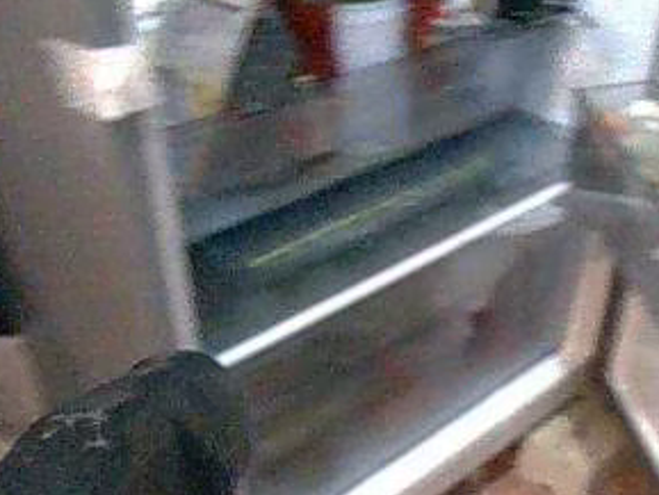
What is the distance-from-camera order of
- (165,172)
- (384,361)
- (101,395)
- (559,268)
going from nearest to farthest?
(101,395) → (165,172) → (384,361) → (559,268)

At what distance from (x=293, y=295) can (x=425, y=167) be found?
227mm

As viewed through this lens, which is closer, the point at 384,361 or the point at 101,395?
the point at 101,395

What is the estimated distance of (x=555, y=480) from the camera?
1.026m

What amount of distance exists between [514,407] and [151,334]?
1.619 feet

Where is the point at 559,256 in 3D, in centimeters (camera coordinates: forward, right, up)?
(93.4, 23.4, -0.9)

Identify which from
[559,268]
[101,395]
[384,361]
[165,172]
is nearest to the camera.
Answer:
[101,395]

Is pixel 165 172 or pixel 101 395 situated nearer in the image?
pixel 101 395

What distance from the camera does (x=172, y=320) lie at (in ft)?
2.009

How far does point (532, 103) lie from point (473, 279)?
9.45 inches

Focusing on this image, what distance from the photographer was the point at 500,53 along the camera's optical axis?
36.49 inches

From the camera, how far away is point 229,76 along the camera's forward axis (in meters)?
0.731

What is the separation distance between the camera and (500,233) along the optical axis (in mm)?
837

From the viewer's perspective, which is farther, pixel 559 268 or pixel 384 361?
pixel 559 268

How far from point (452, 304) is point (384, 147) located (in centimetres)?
16.0

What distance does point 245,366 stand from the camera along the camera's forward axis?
687 mm

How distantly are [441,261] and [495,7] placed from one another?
25.9 centimetres

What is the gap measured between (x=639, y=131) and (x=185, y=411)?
0.747m

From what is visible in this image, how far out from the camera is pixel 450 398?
3.081 feet

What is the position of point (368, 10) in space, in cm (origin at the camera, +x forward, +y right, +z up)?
(81.0, 3.4, 19.7)

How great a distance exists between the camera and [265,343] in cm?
69.3

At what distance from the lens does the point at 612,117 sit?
80.3 centimetres

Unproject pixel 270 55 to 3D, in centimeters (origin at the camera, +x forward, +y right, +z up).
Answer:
(75.3, -4.4, 14.6)
